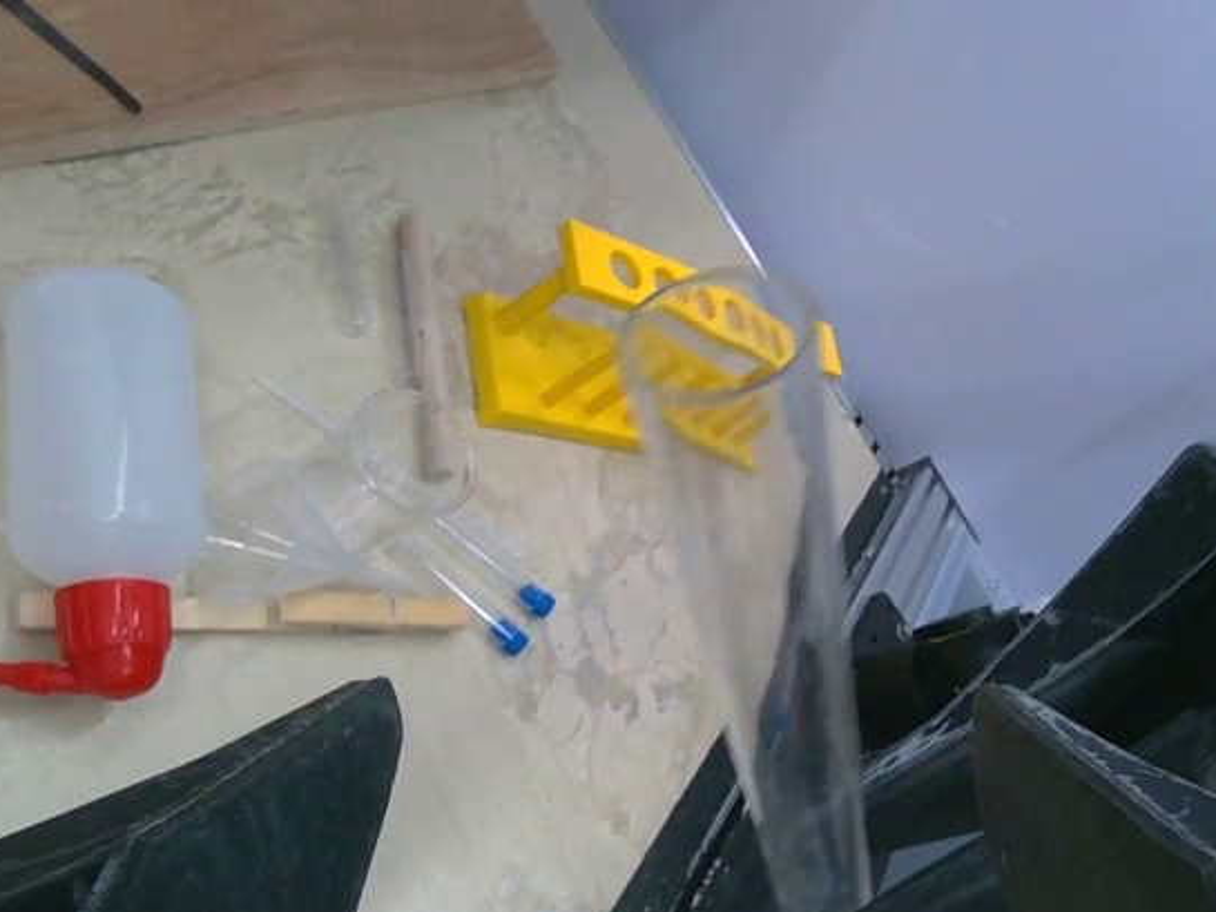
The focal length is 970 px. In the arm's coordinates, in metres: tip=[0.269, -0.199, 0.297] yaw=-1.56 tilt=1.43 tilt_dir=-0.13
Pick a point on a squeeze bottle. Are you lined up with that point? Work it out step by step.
Squeeze bottle: pixel (101, 340)
Going straight down, the gripper lands at: (98, 909)
Offset right in the picture ≈ -0.069 m
Offset up in the picture ≈ 0.172 m
Picture right, in the arm's axes = (cos(yaw), sin(yaw)) = (cos(-1.56), sin(-1.56)) = (0.011, -1.000)
Picture up, in the arm's axes = (-sin(yaw), cos(yaw)) = (1.000, 0.011)
Move = offset right * picture right + offset up * picture up = -0.069 * (0.011, -1.000) + 0.172 * (1.000, 0.011) = (0.171, 0.071) m
New position = tip + move = (0.269, -0.199) + (0.171, 0.071) = (0.440, -0.128) m
Distance to move = sqrt(0.171^2 + 0.071^2) = 0.185 m
Lined up (within 0.02 m)? 0.185 >= 0.02, so no
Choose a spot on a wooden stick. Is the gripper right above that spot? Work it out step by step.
Wooden stick: pixel (411, 235)
Going straight down, the gripper lands at: (98, 909)
Offset right in the picture ≈ 0.044 m
Offset up in the picture ≈ 0.350 m
Picture right, in the arm's axes = (cos(yaw), sin(yaw)) = (cos(-1.56), sin(-1.56)) = (0.011, -1.000)
Picture up, in the arm's axes = (-sin(yaw), cos(yaw)) = (1.000, 0.011)
Move = offset right * picture right + offset up * picture up = 0.044 * (0.011, -1.000) + 0.350 * (1.000, 0.011) = (0.350, -0.040) m
New position = tip + move = (0.269, -0.199) + (0.350, -0.040) = (0.619, -0.239) m
Distance to move = sqrt(0.350^2 + (-0.040)^2) = 0.352 m
Lined up (within 0.02 m)? 0.352 >= 0.02, so no
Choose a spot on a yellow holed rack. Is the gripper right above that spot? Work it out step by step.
Yellow holed rack: pixel (547, 391)
Going straight down, the gripper lands at: (98, 909)
Offset right in the picture ≈ 0.135 m
Offset up in the picture ≈ 0.290 m
Picture right, in the arm's axes = (cos(yaw), sin(yaw)) = (cos(-1.56), sin(-1.56)) = (0.011, -1.000)
Picture up, in the arm's axes = (-sin(yaw), cos(yaw)) = (1.000, 0.011)
Move = offset right * picture right + offset up * picture up = 0.135 * (0.011, -1.000) + 0.290 * (1.000, 0.011) = (0.291, -0.132) m
New position = tip + move = (0.269, -0.199) + (0.291, -0.132) = (0.560, -0.331) m
Distance to move = sqrt(0.291^2 + (-0.132)^2) = 0.320 m
Lined up (within 0.02 m)? 0.320 >= 0.02, so no
